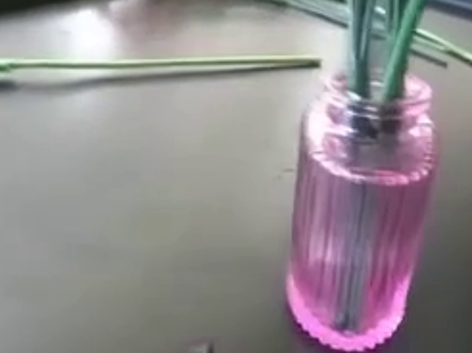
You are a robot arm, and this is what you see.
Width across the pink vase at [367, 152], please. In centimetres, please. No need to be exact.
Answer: Roughly 4 cm.
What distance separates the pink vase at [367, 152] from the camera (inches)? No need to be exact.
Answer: Close to 7 in.
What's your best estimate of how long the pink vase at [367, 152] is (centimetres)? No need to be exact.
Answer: close to 8 cm
